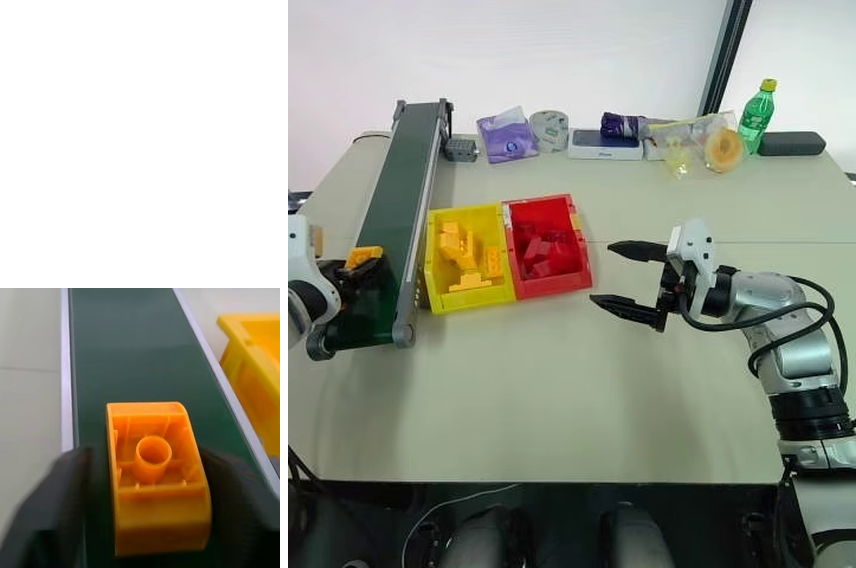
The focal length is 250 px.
depth at the block located at (159, 477) (inches): 4
the point at (98, 375) depth from viewpoint (inches): 5
deeper of the point at (5, 352) and the point at (240, 322): point at (5, 352)
measured distance the point at (250, 427) to the point at (117, 556) (inches): 4
the point at (124, 532) vs the point at (250, 427) closest: point at (124, 532)
estimated depth of the point at (117, 556) (inches): 3
distance from camera to the point at (112, 401) (inches): 5
Euclidean the point at (98, 375)–the block located at (159, 477) (inches): 3
